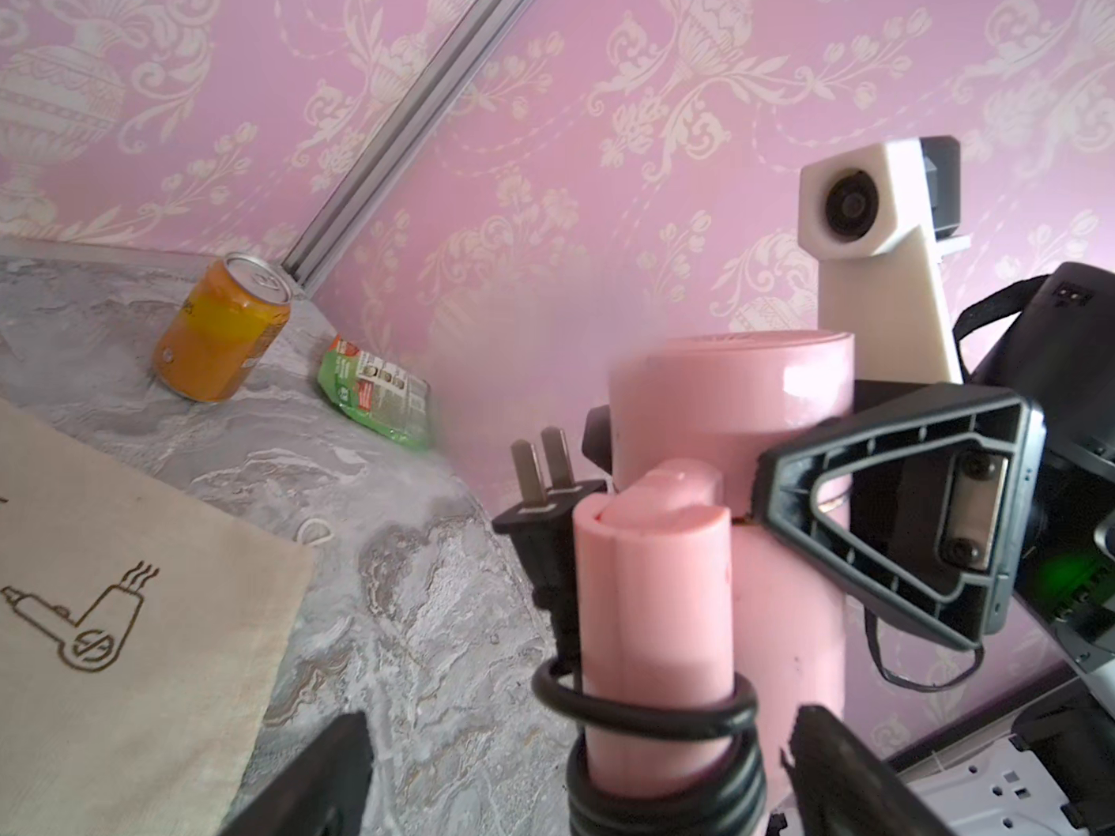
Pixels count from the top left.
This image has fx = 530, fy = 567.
Question: Is the folded handle near 651,592's pixel column index in the image higher than the orange can near 220,331's?
Answer: Yes.

Question: To carry the folded handle near 651,592 over to the orange can near 220,331, should the arm head toward the left side of the frame?
Answer: Yes.

